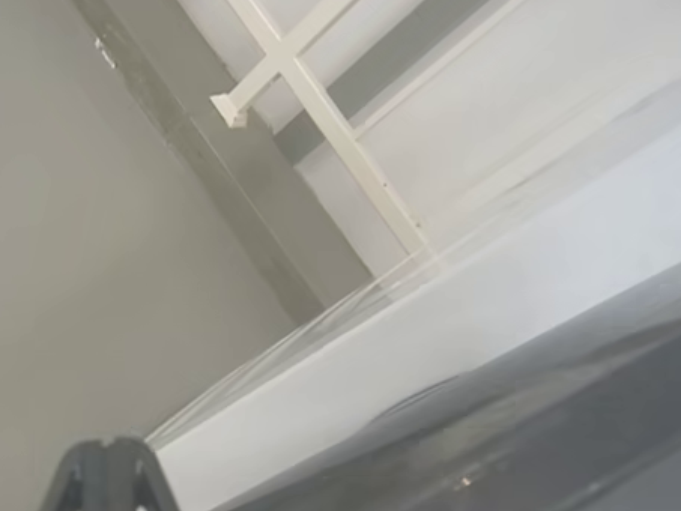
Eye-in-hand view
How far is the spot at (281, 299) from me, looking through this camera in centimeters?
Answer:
106.4 centimeters or so.
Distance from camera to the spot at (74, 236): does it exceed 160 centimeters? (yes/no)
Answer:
No
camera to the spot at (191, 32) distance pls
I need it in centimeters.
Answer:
109.1 centimeters or so.
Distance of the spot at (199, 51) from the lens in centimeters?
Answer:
Looks like 108.1 centimeters.
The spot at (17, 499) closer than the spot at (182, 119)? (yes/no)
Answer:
Yes
